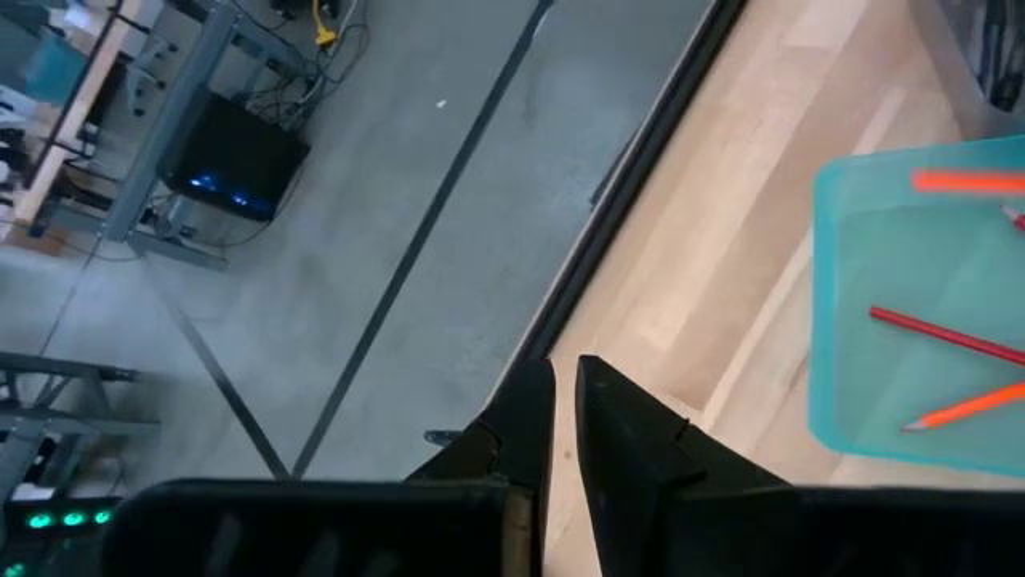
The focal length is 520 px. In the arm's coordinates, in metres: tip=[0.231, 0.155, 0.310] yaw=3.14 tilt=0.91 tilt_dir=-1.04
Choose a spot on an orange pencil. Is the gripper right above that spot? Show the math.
Orange pencil: pixel (969, 406)
Going straight down, the gripper lands at: (788, 472)
Error right in the image ≈ 0.109 m
Error up in the image ≈ 0.034 m
Image right, in the arm's axes = (cos(yaw), sin(yaw)) = (cos(3.14), sin(3.14)) = (-1.000, 0.002)
Image up, in the arm's axes = (-sin(yaw), cos(yaw)) = (-0.002, -1.000)
Move = error right × image right + error up × image up = 0.109 × (-1.000, 0.002) + 0.034 × (-0.002, -1.000) = (-0.109, -0.034) m
New position = tip + move = (0.231, 0.155) + (-0.109, -0.034) = (0.122, 0.121) m
Length of the move = √((-0.109)² + (-0.034)²) = 0.114 m
Lined up (within 0.02 m)? 0.114 ≥ 0.02, so no
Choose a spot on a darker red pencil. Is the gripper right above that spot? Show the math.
Darker red pencil: pixel (881, 313)
Going straight down, the gripper lands at: (788, 472)
Error right in the image ≈ 0.079 m
Error up in the image ≈ 0.101 m
Image right, in the arm's axes = (cos(yaw), sin(yaw)) = (cos(3.14), sin(3.14)) = (-1.000, 0.002)
Image up, in the arm's axes = (-sin(yaw), cos(yaw)) = (-0.002, -1.000)
Move = error right × image right + error up × image up = 0.079 × (-1.000, 0.002) + 0.101 × (-0.002, -1.000) = (-0.079, -0.101) m
New position = tip + move = (0.231, 0.155) + (-0.079, -0.101) = (0.152, 0.054) m
Length of the move = √((-0.079)² + (-0.101)²) = 0.128 m
Lined up (within 0.02 m)? 0.128 ≥ 0.02, so no
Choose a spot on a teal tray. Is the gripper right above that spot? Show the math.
Teal tray: pixel (920, 254)
Going straight down, the gripper lands at: (788, 472)
Error right in the image ≈ 0.110 m
Error up in the image ≈ 0.139 m
Image right, in the arm's axes = (cos(yaw), sin(yaw)) = (cos(3.14), sin(3.14)) = (-1.000, 0.002)
Image up, in the arm's axes = (-sin(yaw), cos(yaw)) = (-0.002, -1.000)
Move = error right × image right + error up × image up = 0.110 × (-1.000, 0.002) + 0.139 × (-0.002, -1.000) = (-0.110, -0.139) m
New position = tip + move = (0.231, 0.155) + (-0.110, -0.139) = (0.121, 0.016) m
Length of the move = √((-0.110)² + (-0.139)²) = 0.177 m
Lined up (within 0.02 m)? 0.177 ≥ 0.02, so no
